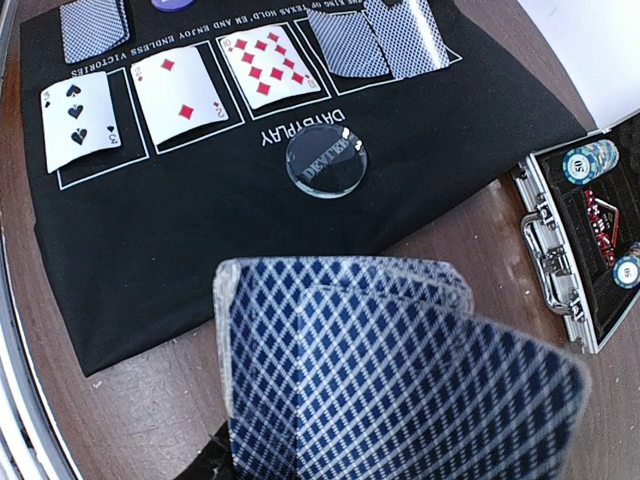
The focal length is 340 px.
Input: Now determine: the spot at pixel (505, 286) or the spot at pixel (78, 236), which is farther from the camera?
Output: spot at pixel (505, 286)
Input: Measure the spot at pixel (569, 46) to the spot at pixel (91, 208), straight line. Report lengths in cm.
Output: 62.2
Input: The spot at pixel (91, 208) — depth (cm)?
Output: 19.4
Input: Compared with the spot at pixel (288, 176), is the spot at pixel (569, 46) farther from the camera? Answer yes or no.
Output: yes
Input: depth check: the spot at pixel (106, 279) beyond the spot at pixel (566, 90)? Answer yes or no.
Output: no
